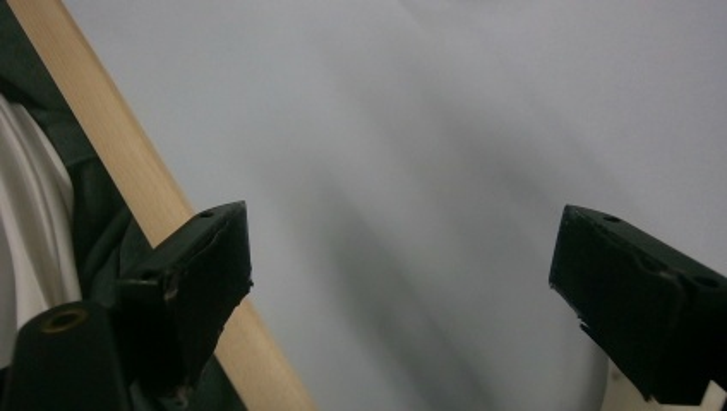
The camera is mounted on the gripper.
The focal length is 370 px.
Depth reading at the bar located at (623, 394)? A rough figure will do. 0.15 m
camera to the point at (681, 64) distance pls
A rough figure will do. 0.18 m
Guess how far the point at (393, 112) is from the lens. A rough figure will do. 0.18 m
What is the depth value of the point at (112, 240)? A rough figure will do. 0.24 m
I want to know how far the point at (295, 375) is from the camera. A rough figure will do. 0.18 m
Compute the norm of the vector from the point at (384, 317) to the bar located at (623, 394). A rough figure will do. 0.10 m
